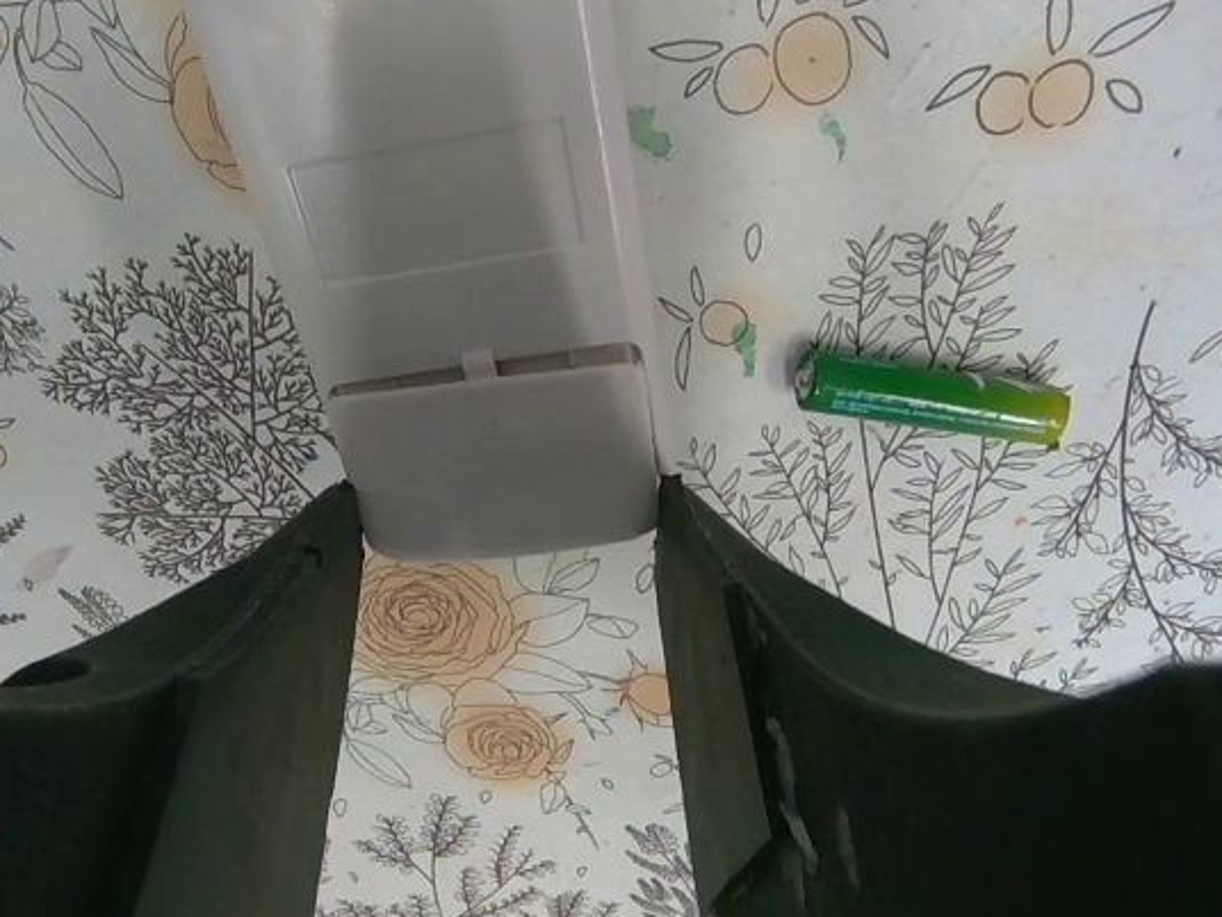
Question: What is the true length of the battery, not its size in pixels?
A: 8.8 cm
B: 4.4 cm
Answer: B

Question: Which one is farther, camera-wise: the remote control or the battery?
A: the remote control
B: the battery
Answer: B

